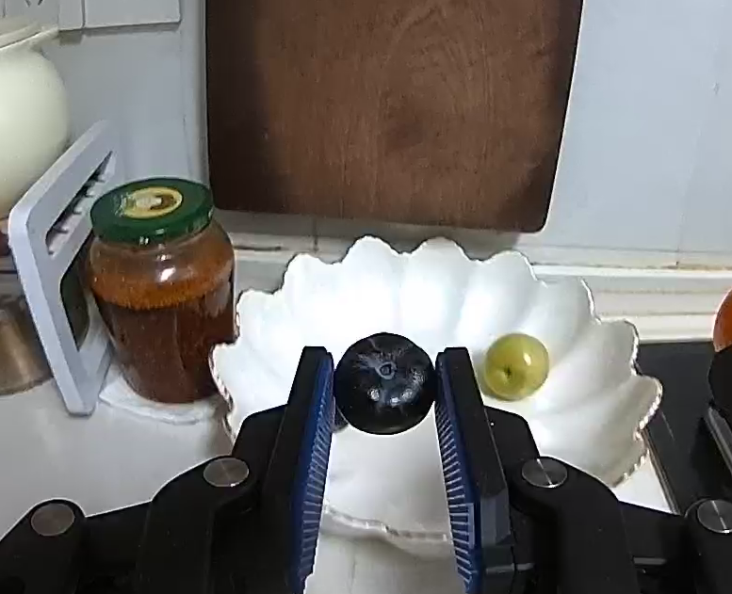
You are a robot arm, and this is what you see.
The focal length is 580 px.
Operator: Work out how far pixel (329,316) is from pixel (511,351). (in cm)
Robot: Estimated: 14.2 centimetres.
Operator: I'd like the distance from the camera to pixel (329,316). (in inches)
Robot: About 17.7 inches from the camera.
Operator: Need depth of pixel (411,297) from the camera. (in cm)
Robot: I'd estimate 48.1 centimetres.
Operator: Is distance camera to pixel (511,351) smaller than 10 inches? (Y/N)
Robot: N
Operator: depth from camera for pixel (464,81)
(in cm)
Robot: The camera is 38.6 centimetres from pixel (464,81).
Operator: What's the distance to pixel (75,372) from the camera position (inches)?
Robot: Close to 14.0 inches.
